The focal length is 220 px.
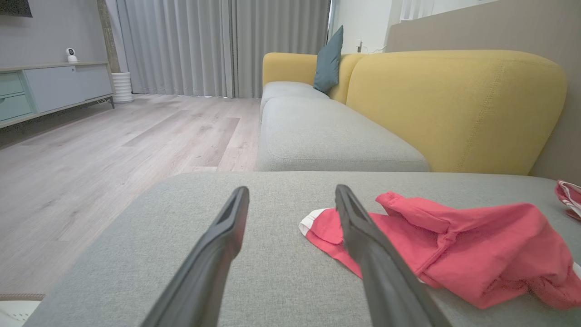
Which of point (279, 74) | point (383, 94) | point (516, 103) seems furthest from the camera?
point (279, 74)

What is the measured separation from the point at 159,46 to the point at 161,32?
19.2 centimetres

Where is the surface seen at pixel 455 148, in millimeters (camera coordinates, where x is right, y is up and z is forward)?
(527, 81, 698)

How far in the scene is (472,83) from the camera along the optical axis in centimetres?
64.0

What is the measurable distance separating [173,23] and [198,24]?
1.174ft

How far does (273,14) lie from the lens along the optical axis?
10.636 feet

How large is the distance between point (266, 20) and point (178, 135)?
2.516 m

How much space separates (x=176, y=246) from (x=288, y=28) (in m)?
3.830

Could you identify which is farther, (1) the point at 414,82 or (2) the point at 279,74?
(2) the point at 279,74

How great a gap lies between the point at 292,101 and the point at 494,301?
4.323ft

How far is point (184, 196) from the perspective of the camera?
0.403 m

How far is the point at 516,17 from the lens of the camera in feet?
2.507

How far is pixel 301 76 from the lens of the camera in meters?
2.691

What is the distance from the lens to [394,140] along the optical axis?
840mm

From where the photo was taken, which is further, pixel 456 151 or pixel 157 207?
pixel 456 151

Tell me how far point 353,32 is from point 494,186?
97.00 inches

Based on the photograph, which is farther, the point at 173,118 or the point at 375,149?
the point at 173,118

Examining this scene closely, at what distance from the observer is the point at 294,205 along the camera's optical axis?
375 millimetres

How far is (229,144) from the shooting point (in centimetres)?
169.9

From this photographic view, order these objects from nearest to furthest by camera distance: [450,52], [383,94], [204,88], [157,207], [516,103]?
1. [157,207]
2. [516,103]
3. [450,52]
4. [383,94]
5. [204,88]

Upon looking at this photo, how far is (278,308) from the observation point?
22.4 cm

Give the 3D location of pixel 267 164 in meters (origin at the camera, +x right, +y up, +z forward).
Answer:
(-0.074, 0.028, 0.708)

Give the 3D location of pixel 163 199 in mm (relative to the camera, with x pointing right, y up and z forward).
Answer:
(-232, -47, 398)
